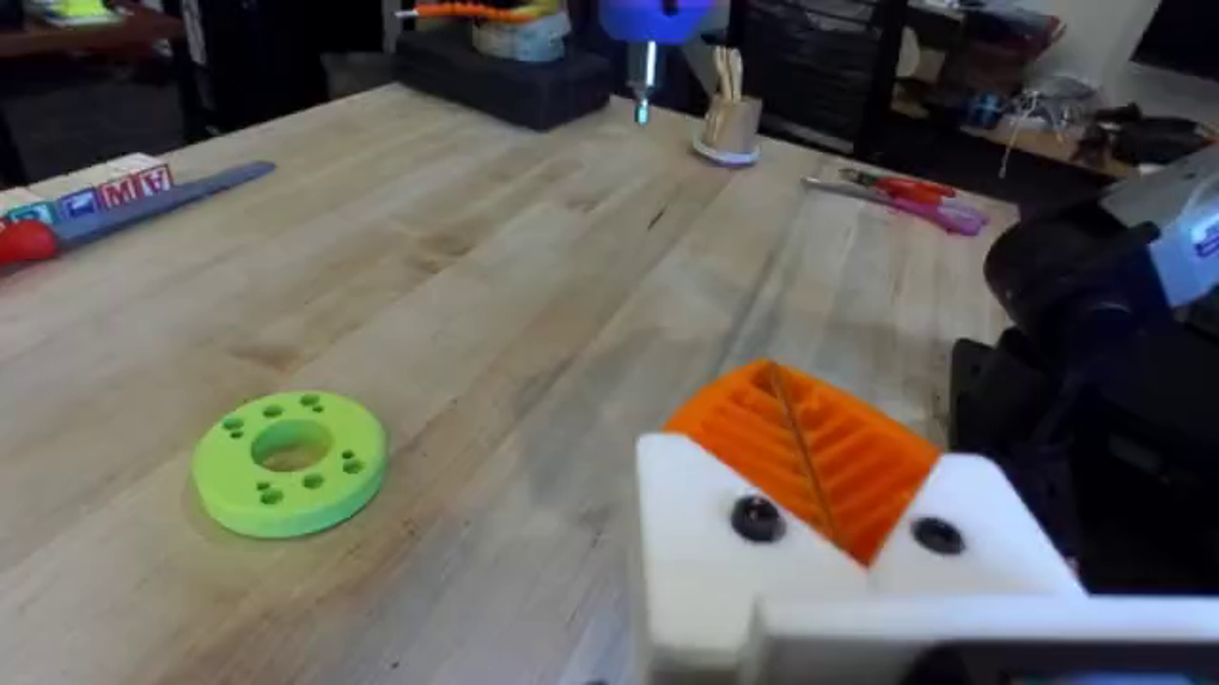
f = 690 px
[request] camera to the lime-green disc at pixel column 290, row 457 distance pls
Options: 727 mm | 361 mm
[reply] 361 mm
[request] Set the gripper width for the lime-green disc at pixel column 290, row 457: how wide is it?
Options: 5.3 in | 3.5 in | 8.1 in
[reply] 3.5 in
